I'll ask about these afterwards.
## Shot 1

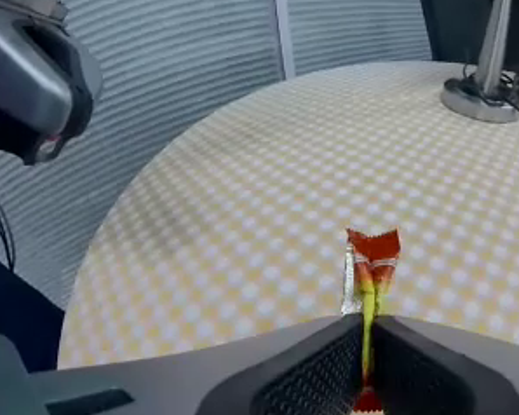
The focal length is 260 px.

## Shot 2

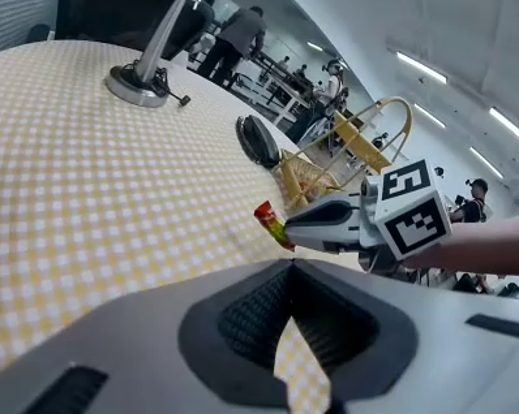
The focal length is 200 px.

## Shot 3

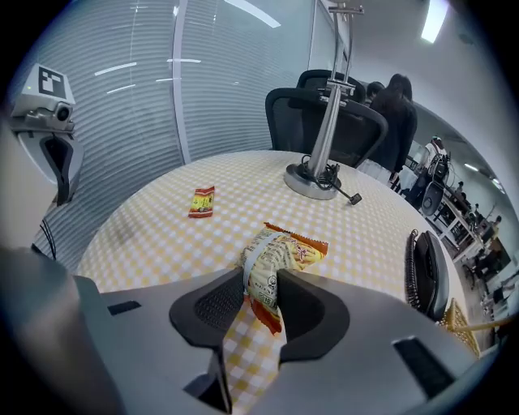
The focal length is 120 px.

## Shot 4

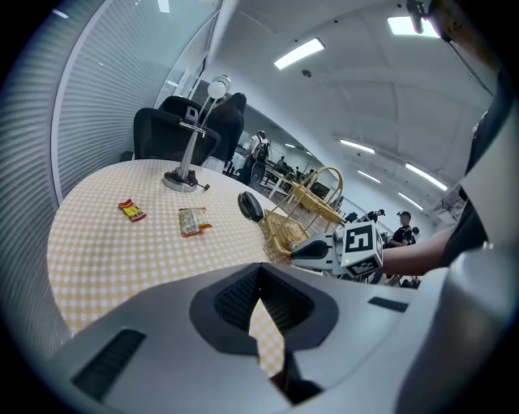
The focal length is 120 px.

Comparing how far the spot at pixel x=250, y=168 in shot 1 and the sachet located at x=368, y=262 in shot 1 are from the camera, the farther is the spot at pixel x=250, y=168 in shot 1.
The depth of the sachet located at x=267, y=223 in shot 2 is 264 mm.
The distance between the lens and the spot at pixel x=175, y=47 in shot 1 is 628 mm.
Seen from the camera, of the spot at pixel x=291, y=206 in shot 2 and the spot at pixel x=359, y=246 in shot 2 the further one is the spot at pixel x=291, y=206 in shot 2.
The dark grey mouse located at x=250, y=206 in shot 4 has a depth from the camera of 561 mm.
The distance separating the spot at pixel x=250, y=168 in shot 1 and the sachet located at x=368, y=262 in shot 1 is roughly 233 mm.
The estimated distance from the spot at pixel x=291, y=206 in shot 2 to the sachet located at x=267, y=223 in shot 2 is 158 mm.
